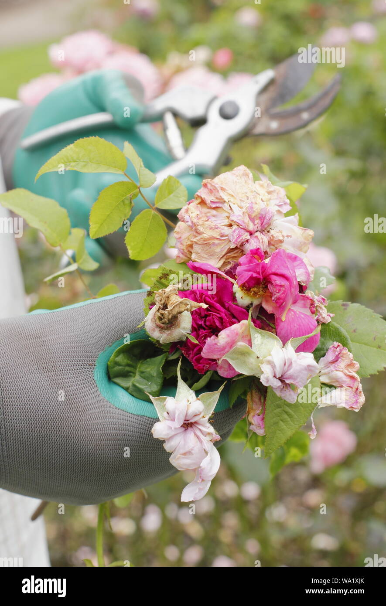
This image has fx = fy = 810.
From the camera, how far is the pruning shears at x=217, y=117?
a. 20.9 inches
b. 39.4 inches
a
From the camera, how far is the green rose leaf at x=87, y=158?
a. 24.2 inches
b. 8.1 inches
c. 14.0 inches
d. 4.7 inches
c
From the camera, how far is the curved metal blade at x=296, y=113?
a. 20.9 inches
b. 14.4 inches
a
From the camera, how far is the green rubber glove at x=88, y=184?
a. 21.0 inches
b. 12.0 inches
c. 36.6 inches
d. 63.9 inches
a
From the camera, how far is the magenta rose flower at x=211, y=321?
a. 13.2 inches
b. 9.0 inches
a
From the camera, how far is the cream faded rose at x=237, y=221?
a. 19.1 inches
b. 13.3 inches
b
